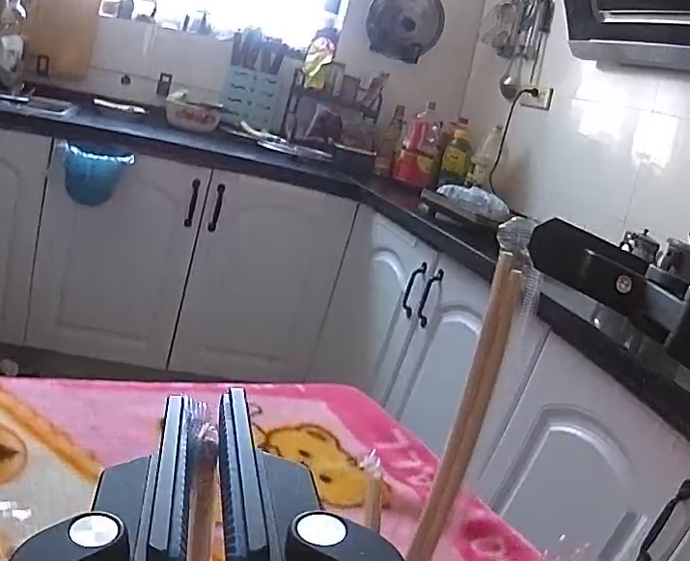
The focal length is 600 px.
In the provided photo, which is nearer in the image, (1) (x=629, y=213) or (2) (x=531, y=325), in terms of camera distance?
(2) (x=531, y=325)

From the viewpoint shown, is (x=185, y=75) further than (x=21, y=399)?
Yes

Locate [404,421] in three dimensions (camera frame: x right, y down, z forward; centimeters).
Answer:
(13.6, 29.9, 125.8)

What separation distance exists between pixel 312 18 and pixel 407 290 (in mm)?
1247

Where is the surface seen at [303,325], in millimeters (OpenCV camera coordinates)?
(-117, 128, 1693)

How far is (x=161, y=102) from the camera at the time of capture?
184.2cm

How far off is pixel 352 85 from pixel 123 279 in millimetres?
1051

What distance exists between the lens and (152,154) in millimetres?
1390

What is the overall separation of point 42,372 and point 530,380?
125.9cm

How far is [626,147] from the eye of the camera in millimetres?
1465

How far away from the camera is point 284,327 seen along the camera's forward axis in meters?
1.68

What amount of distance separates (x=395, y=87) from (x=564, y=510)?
1662mm

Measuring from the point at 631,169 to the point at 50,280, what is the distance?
1.57 metres

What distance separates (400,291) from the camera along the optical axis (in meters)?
1.37

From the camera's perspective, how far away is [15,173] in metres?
1.28

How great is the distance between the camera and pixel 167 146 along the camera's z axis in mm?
1399

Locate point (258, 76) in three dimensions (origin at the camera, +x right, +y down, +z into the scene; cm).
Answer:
(-27.5, -69.5, 193.9)

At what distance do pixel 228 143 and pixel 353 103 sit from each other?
1.897 ft

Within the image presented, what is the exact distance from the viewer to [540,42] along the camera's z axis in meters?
1.83

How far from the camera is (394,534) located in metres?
0.52

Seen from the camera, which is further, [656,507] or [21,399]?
[656,507]

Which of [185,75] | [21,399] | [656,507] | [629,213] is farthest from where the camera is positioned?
[185,75]

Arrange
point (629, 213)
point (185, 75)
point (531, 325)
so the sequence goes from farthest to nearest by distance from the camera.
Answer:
1. point (185, 75)
2. point (629, 213)
3. point (531, 325)
